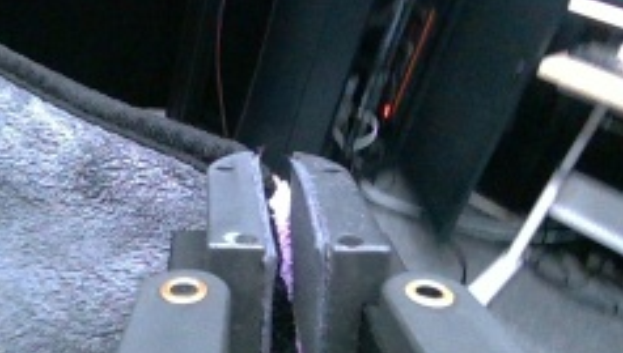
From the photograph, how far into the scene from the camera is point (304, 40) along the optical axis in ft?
5.849

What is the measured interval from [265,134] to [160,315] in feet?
6.319

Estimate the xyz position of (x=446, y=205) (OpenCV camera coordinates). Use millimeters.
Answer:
(429, 92, 1965)

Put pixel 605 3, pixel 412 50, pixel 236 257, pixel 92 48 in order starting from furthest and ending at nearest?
pixel 412 50 → pixel 605 3 → pixel 92 48 → pixel 236 257

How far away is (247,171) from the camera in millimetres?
108

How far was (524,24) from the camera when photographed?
1701 millimetres

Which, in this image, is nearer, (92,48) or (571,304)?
(92,48)

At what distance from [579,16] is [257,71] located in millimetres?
986

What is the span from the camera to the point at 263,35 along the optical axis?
1.867 metres

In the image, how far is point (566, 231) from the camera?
7.983ft

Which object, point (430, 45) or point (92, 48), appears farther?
point (430, 45)

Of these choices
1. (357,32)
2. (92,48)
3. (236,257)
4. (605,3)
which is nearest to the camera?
(236,257)

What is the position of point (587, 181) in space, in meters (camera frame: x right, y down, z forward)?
(0.954, 0.015, 2.186)

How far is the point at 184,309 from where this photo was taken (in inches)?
2.60

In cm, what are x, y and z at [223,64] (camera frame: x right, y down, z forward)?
(-28.9, -36.8, 182.7)

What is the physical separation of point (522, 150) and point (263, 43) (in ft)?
3.558

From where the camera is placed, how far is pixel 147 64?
1665 mm

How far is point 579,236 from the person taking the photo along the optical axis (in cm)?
248.6

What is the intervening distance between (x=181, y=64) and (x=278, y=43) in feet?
1.059

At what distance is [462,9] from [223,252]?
2.040 m

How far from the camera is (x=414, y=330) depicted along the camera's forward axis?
67 mm

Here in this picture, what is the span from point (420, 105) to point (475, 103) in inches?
12.01

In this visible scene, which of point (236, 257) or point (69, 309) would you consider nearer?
point (236, 257)
